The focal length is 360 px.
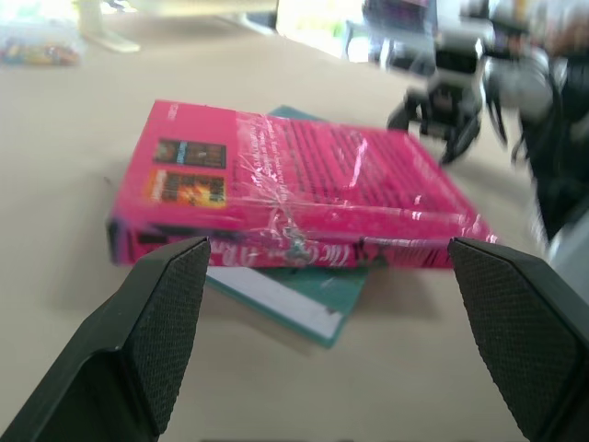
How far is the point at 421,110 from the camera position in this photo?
407mm

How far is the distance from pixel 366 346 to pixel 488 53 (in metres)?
0.329

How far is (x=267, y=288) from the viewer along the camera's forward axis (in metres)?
0.221

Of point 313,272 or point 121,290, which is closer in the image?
point 121,290

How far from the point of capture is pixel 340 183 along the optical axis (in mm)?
244

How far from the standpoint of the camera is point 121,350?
0.057 m

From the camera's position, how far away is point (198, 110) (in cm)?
28.7

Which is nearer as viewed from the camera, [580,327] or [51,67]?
[580,327]

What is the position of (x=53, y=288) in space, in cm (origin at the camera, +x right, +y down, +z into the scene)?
(-14.0, 3.9, 20.7)

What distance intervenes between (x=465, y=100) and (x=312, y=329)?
12.08 inches

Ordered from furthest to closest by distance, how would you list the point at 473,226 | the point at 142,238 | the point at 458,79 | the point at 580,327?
the point at 458,79, the point at 473,226, the point at 142,238, the point at 580,327

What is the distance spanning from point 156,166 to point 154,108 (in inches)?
3.27

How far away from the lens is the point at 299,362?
20.4 centimetres

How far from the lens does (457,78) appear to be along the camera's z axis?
0.379 meters

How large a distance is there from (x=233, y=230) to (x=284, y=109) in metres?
0.263

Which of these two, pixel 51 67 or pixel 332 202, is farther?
pixel 51 67

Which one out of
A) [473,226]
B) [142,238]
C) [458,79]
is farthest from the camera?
[458,79]

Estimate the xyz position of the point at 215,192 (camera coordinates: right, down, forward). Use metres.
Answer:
(-0.045, -0.016, 0.208)

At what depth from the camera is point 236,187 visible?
0.217 meters

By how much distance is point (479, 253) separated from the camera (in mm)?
88

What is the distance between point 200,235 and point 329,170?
0.358 ft

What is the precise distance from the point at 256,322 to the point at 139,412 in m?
0.157

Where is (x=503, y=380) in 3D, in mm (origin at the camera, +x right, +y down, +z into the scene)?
(45, 34, 76)
